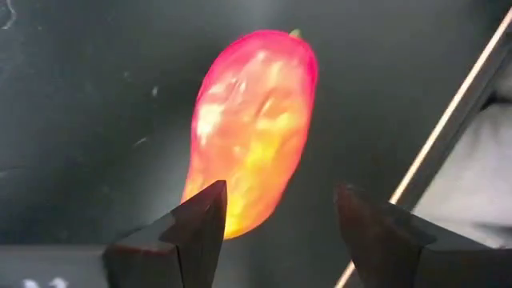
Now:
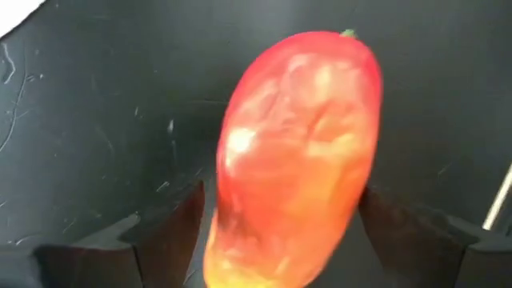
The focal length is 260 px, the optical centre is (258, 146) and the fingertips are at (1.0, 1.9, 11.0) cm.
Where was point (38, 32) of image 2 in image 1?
out of view
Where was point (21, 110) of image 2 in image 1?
[18, 55]
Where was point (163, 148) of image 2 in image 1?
[146, 108]
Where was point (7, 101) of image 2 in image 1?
[6, 44]
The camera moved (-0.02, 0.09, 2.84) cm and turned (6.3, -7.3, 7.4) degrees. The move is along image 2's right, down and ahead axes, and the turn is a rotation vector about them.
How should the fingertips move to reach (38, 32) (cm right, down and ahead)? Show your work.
Same point in image 1: out of view, so can't triangulate
Estimated depth ≈ 9.9 cm
Right of the camera ≈ -8.5 cm
Down from the camera ≈ -4.4 cm
Offset = (right, down, depth) - fingertips = (-8.5, -4.4, 9.9) - (1.0, 1.9, 11.0) = (-9.5, -6.3, -1.1) cm
If I closed now, would that point be between the fingertips? no
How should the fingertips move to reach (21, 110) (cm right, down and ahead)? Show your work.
Same point in image 1: (18, 55)
Lens distortion: small
With the camera's turn undone = (18, 55) rotated by (-6.3, 7.3, -7.4) degrees = (71, 119)
Parallax in x = 71 - 21 = 50 px
Pixels from centre = 71 - 258 = -187 px
Depth = (focal length × move right - pixels from centre × move ahead) / parallax = (260 × (-0.02) - (-187) × 2.84) / 50 = (-5.2 - (-531.08)) / 50 = 525.88 / 50 = 10.5 cm
Right of the camera = (x - centre x) × depth / focal length = (21 - 258) × 10.5 / 260 = -9.6 cm
Down from the camera = (y - centre y) × depth / focal length = (110 - 146) × 10.5 / 260 = -1.5 cm
Offset = (right, down, depth) - fingertips = (-9.6, -1.5, 10.5) - (1.0, 1.9, 11.0) = (-10.6, -3.4, -0.5) cm
If I closed now, would that point be between the fingertips? no
